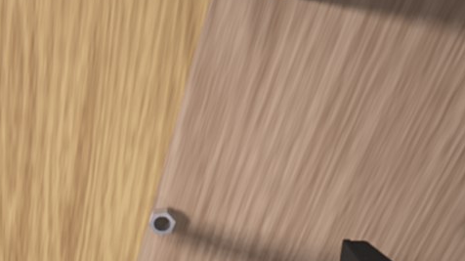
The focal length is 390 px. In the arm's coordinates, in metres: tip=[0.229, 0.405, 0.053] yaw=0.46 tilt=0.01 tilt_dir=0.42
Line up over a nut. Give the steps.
Nut: pixel (158, 227)
Where the gripper would land: (155, 179)
Error right in the picture ≈ 0.001 m
Error up in the picture ≈ -0.020 m
Picture right, in the arm's axes = (cos(yaw), sin(yaw)) = (cos(0.46), sin(0.46)) = (0.896, 0.444)
Picture up, in the arm's axes = (-sin(yaw), cos(yaw)) = (-0.444, 0.896)
Move = error right × picture right + error up × picture up = 0.001 × (0.896, 0.444) + (-0.020) × (-0.444, 0.896) = (0.010, -0.017) m
Goal = tip + move = (0.229, 0.405) + (0.010, -0.017) = (0.239, 0.388) m
Distance to move = √(0.010² + (-0.017)²) = 0.01972 m
Lined up before moving (within 0.02 m)? 0.01972 < 0.02, so yes
